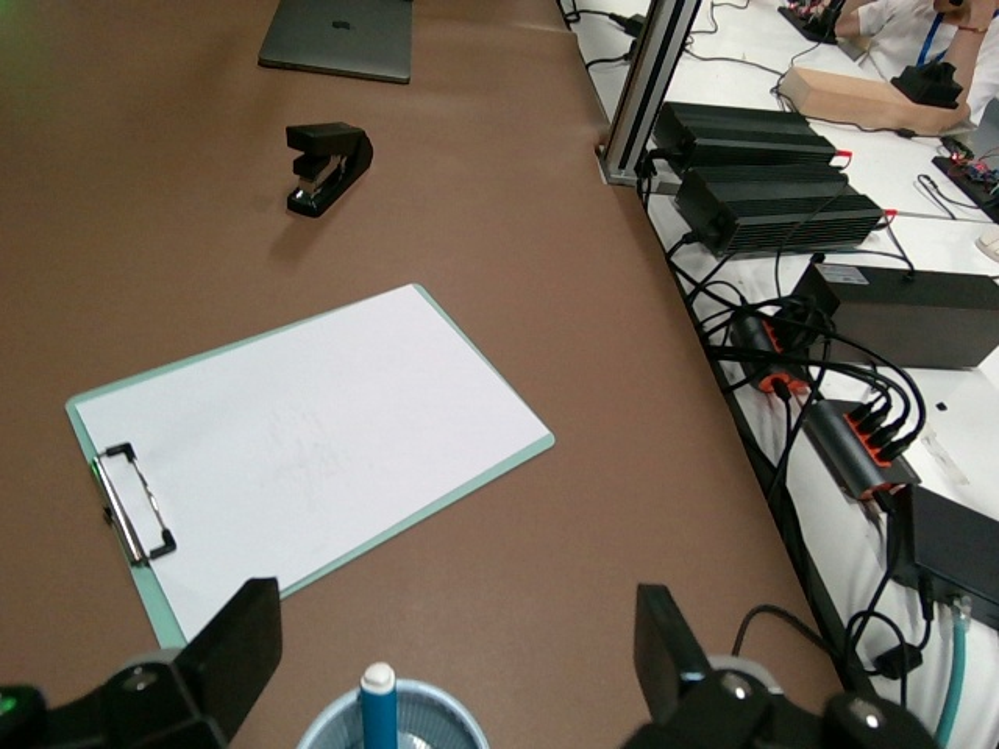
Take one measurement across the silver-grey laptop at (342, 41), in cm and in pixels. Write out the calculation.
Actual size ~ 22.2 cm
Endpoints: (264, 41), (411, 41)
Size in the image = 411 - 264 = 147 px
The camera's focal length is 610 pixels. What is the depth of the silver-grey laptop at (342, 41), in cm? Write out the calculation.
Depth = focal length * actual size / size in the image = 610 * 22.2 / 147 = 92.1 cm
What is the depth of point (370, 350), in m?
0.532
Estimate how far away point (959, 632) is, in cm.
44.8
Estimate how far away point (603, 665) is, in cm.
39.5
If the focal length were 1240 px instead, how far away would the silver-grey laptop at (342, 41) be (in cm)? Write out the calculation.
Depth = focal length * actual size / size in the image = 1240 * 22.2 / 147 = 187.3 cm
